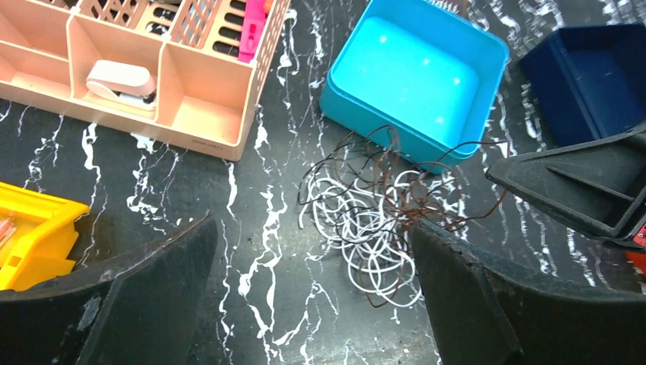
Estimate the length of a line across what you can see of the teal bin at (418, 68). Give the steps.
True size ≈ 20.1 cm
Opposite edges: (346, 42), (488, 117)
Apparent size = sqrt((488 - 346)^2 + (117 - 42)^2) = 161 px
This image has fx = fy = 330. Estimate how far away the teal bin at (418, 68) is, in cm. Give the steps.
Distance from the camera = focal length * true size / apparent size = 330 * 20.1 / 161 = 41.2 cm
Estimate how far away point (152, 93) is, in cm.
32.1
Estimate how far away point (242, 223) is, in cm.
34.4
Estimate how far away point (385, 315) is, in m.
0.343
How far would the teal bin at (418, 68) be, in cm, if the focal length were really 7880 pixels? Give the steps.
Distance from the camera = focal length * true size / apparent size = 7880 * 20.1 / 161 = 983.8 cm
